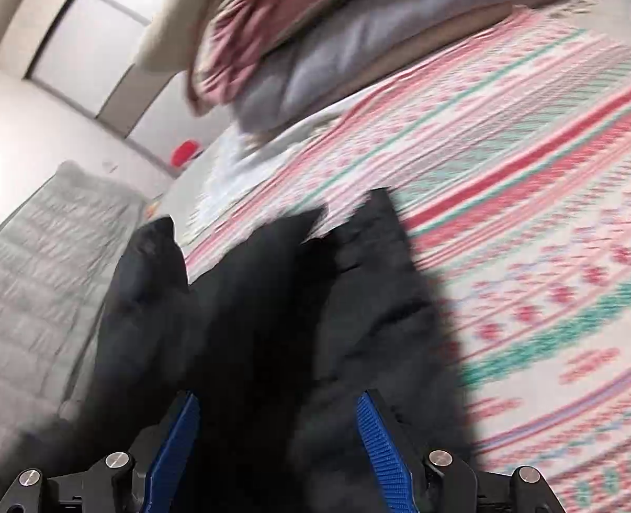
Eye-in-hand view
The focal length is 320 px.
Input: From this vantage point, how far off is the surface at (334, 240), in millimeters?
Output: About 303 millimeters.
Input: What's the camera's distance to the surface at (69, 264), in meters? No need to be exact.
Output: About 0.98 meters from the camera.
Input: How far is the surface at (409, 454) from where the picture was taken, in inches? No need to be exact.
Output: The camera is 3 inches from the surface at (409, 454).
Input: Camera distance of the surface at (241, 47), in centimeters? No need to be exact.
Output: Looks like 47 centimeters.
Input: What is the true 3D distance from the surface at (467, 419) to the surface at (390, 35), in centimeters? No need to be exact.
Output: It comes to 52 centimeters.
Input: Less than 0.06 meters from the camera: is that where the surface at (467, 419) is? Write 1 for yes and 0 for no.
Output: 0
